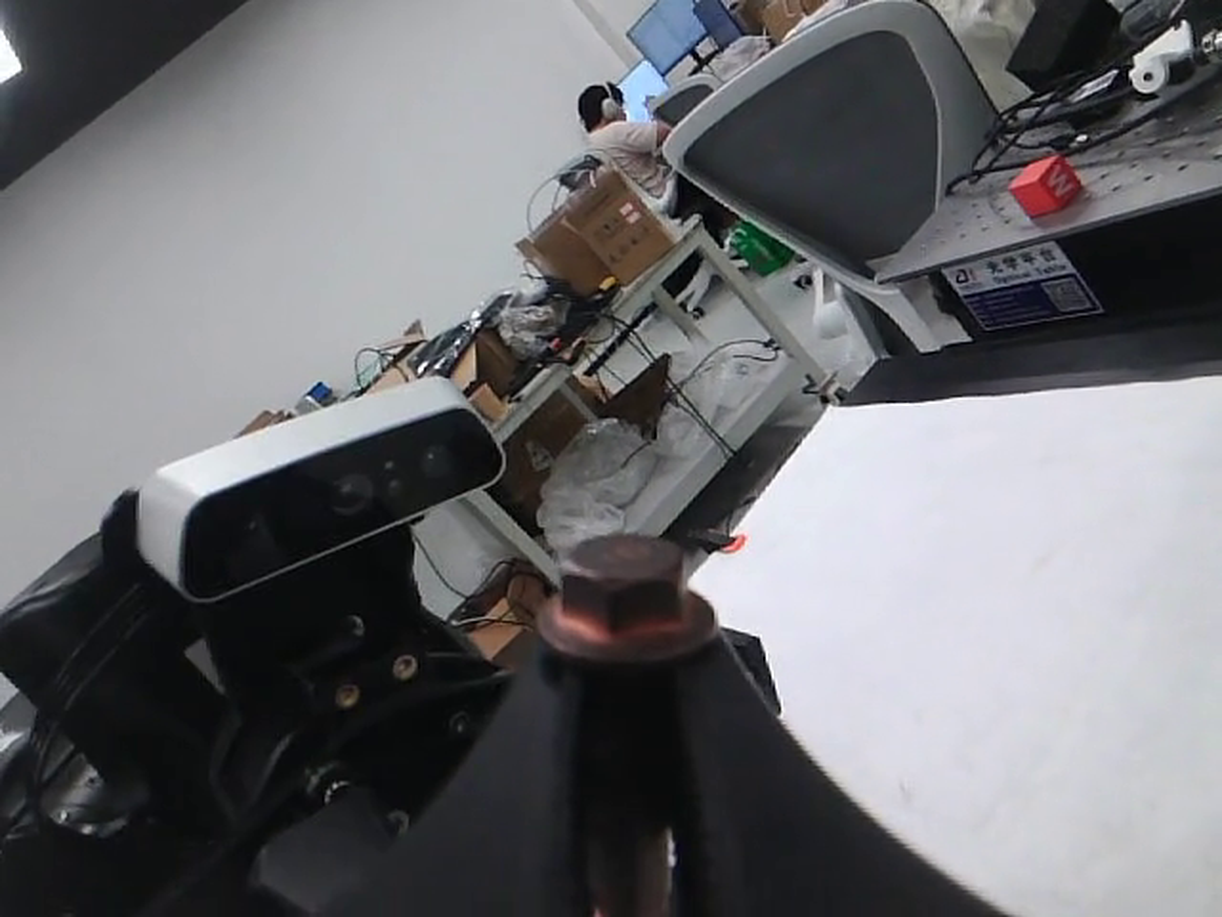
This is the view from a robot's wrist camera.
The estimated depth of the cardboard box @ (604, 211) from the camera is 119in.
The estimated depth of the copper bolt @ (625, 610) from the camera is 4in.
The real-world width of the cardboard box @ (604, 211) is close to 9in.
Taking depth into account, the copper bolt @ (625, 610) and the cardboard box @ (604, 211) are 118in apart.
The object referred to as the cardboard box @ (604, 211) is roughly 12in long.
